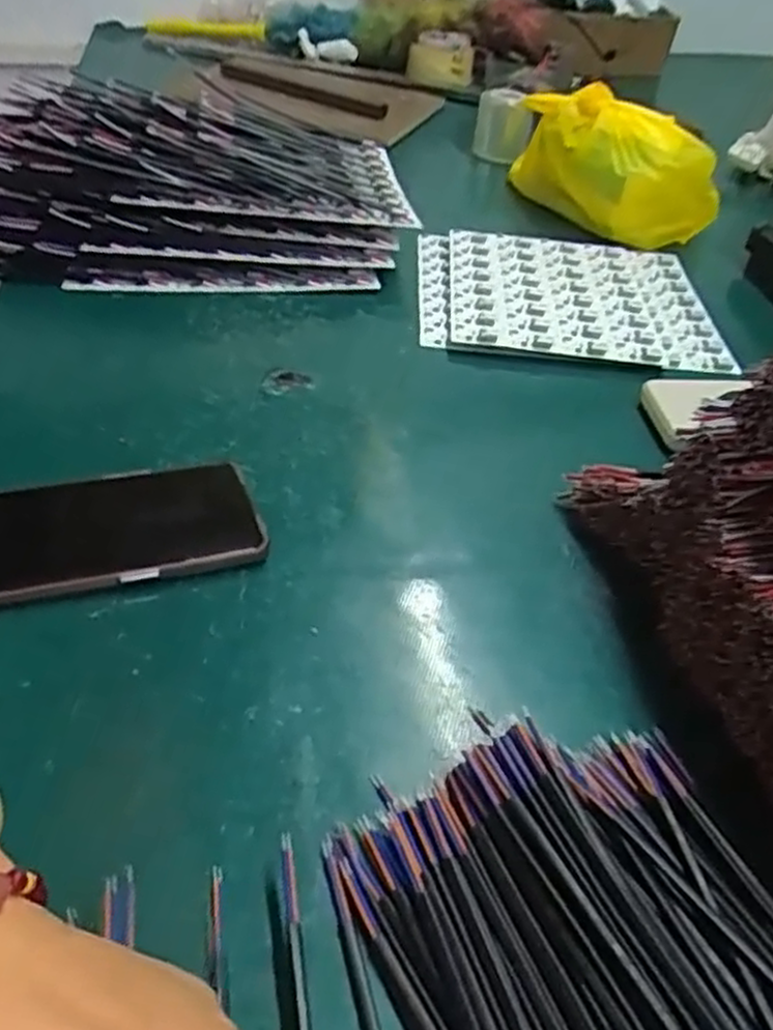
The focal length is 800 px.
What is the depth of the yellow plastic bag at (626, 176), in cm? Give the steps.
Endpoints: (521, 102), (719, 199)
Actual size: about 20.9 cm
Size in the image = sqrt((719 - 521)^2 + (199 - 102)^2) = 220 px
Distance = focal length * actual size / size in the image = 800 * 20.9 / 220 = 76.0 cm
